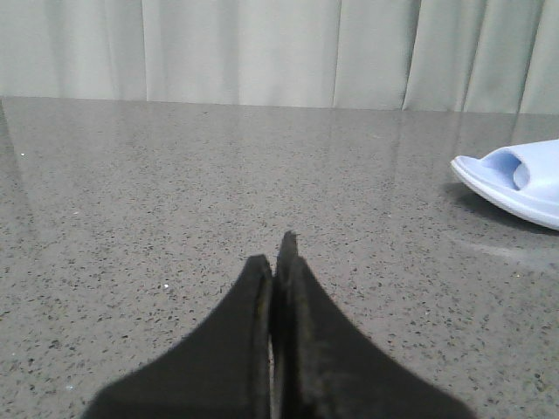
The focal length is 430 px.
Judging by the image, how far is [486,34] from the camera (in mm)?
682

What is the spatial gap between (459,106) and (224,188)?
50.6 centimetres

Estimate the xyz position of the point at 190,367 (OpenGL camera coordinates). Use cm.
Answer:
(-1.3, -2.7, -6.5)

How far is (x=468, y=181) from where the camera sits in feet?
1.181

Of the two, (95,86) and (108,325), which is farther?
(95,86)

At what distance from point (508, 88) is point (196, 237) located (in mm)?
638

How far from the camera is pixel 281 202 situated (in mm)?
376

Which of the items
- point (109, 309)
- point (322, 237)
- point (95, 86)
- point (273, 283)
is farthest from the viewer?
point (95, 86)

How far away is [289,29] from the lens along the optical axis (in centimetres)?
68.6

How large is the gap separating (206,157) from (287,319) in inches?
15.46

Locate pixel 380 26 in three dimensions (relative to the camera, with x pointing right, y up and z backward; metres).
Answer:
(0.157, 0.257, -0.677)

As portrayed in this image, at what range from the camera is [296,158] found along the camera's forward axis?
48.8 cm

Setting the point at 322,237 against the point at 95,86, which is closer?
the point at 322,237

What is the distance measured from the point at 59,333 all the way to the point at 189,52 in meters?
0.564

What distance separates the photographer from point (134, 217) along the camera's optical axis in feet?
1.124

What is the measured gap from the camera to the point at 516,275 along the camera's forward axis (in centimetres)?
28.3

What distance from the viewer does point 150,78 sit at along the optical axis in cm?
71.6

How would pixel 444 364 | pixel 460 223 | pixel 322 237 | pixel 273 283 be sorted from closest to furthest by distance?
pixel 273 283
pixel 444 364
pixel 322 237
pixel 460 223

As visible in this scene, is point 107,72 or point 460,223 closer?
point 460,223

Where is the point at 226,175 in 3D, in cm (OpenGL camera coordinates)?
(-5.4, 1.4, -43.1)

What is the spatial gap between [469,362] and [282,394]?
0.160 m

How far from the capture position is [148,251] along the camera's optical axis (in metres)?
0.296

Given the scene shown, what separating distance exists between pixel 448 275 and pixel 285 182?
0.184 metres
